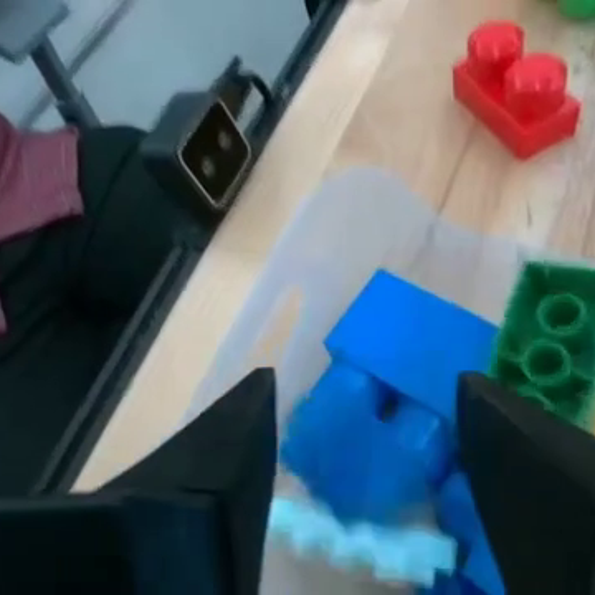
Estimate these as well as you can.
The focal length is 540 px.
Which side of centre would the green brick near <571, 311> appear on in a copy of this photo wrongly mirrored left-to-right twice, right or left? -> right
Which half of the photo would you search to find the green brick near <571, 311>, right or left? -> right
